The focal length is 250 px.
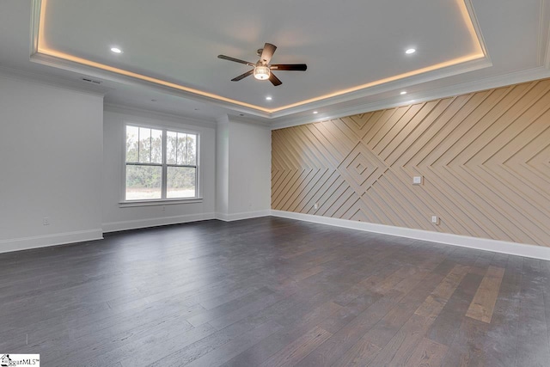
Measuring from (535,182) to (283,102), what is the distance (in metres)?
4.74

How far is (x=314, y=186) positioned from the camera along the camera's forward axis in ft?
21.4

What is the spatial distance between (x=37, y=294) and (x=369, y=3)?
440cm

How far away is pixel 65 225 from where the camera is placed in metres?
4.31

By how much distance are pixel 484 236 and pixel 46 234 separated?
7.27 m

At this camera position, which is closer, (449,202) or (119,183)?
(449,202)

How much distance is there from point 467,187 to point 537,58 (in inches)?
78.6

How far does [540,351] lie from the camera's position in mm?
1697

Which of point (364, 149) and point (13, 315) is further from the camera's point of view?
point (364, 149)

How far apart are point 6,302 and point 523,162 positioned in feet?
21.7

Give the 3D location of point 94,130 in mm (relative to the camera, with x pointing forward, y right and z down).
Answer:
(4602, -3335, -987)

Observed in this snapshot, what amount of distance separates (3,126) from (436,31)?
20.3ft

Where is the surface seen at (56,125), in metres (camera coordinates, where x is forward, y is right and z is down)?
(4.21, -3.71, -0.99)

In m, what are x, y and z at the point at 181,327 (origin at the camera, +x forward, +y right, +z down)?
(1.93, -0.72, 1.12)

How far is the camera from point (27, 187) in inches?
156

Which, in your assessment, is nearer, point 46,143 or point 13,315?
point 13,315

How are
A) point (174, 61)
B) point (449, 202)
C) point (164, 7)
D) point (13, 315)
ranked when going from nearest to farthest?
point (13, 315) → point (164, 7) → point (174, 61) → point (449, 202)

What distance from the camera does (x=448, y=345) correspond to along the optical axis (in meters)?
1.74

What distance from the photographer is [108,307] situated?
7.30ft

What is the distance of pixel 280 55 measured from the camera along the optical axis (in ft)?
11.8

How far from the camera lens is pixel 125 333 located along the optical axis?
185cm

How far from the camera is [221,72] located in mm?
4168

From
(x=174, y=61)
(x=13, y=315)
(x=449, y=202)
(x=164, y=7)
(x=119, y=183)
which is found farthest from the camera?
(x=119, y=183)
